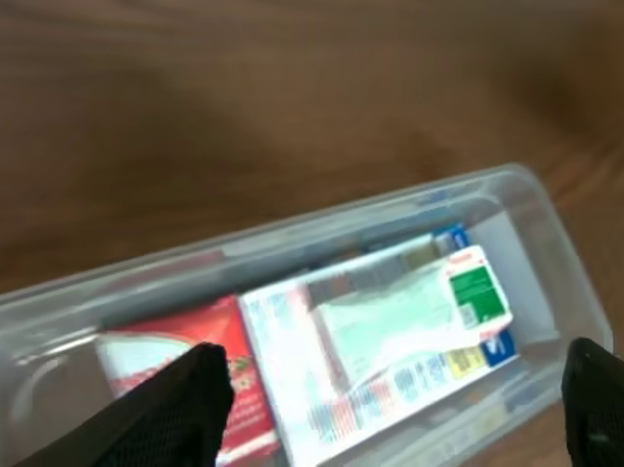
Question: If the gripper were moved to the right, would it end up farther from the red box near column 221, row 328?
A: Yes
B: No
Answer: A: Yes

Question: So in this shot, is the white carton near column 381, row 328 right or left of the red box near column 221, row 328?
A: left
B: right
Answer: B: right

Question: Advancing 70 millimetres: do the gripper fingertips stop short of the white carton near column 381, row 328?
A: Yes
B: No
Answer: A: Yes

